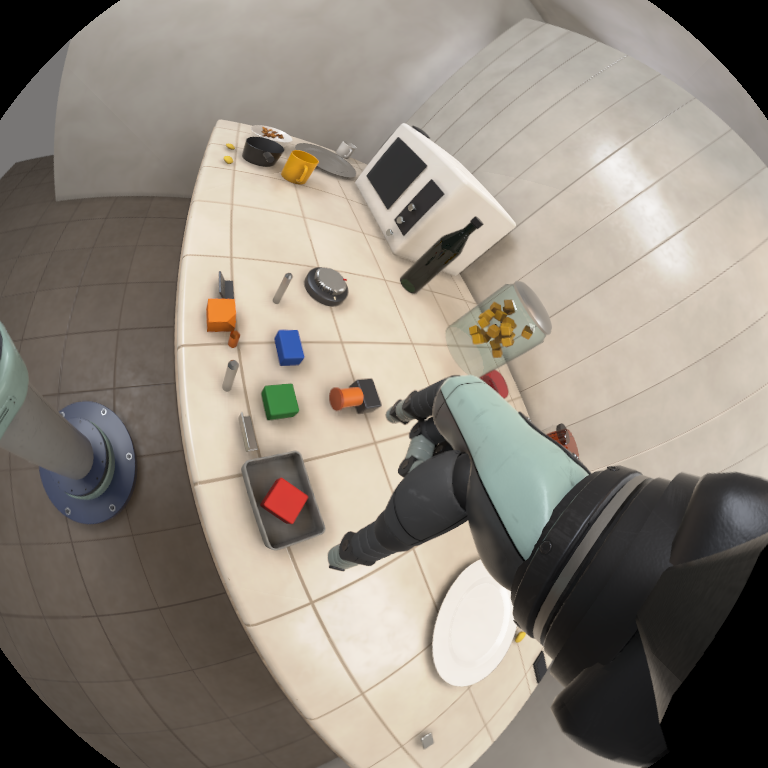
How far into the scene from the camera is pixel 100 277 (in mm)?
849

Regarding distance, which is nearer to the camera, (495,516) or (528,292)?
(495,516)

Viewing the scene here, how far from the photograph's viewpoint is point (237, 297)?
47.2 cm

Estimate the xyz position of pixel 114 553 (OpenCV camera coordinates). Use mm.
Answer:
(-999, 628, 552)

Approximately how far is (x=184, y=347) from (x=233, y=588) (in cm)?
37.3

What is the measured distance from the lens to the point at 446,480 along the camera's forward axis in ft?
0.301

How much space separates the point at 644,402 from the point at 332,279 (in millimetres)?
1051

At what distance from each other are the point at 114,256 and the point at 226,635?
6.318ft

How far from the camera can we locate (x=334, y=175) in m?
0.952

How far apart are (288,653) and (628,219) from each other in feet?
4.770

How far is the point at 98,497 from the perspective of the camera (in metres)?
0.579

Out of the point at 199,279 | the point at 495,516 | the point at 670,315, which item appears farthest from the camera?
the point at 670,315

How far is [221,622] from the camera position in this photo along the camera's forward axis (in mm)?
679

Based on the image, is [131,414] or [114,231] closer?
[131,414]

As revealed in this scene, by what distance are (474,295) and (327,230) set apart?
2.336 ft

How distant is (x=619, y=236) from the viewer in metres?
0.651

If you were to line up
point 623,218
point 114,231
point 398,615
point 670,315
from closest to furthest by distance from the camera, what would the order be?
point 398,615 → point 670,315 → point 623,218 → point 114,231

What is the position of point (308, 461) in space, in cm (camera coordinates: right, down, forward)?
(-12.2, 12.6, 43.2)

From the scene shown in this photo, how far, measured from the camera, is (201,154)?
1.114 metres

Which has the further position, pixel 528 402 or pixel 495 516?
pixel 528 402

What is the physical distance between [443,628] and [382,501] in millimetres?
308

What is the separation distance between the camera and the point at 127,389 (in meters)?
0.837

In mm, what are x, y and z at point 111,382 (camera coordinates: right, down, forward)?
(-1157, -6, 793)
